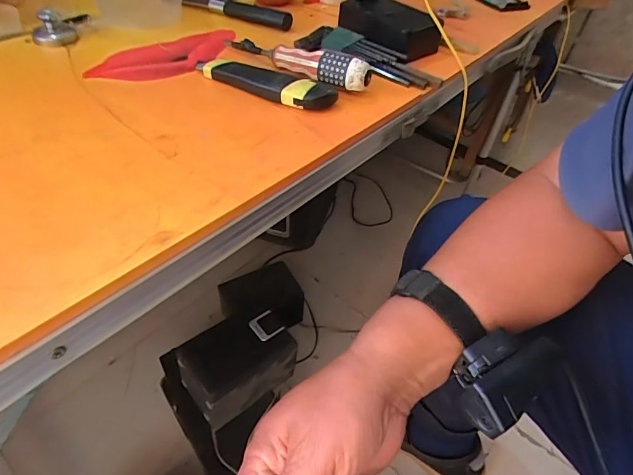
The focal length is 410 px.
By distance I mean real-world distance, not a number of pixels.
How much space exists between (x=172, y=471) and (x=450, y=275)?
57.7 centimetres

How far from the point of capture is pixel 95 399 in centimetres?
69.0

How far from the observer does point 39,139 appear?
1.066ft

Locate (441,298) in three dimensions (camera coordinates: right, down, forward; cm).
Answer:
(8.4, 4.1, 27.2)

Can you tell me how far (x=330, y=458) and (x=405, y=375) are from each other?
67 mm

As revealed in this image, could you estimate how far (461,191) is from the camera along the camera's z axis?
43.82 inches

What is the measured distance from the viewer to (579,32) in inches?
57.79

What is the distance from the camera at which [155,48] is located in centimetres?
45.6

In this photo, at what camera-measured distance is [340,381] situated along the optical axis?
0.796 feet

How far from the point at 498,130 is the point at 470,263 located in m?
0.77

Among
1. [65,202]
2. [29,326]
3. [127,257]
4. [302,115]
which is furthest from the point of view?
[302,115]

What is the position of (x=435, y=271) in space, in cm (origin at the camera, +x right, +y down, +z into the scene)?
(8.4, 2.4, 28.9)

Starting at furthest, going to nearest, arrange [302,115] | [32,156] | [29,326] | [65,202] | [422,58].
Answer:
1. [422,58]
2. [302,115]
3. [32,156]
4. [65,202]
5. [29,326]

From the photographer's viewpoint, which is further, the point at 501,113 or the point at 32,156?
the point at 501,113

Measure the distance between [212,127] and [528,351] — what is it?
0.988ft

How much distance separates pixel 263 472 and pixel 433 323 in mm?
136

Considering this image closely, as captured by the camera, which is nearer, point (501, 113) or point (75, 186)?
point (75, 186)

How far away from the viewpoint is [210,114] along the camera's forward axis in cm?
37.6

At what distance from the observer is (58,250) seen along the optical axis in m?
0.25

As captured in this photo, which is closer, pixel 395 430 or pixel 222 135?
pixel 395 430

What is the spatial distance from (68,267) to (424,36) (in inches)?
17.52

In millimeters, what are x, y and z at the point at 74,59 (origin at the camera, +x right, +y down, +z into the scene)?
(-261, -192, 439)

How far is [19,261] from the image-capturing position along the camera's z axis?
0.24m
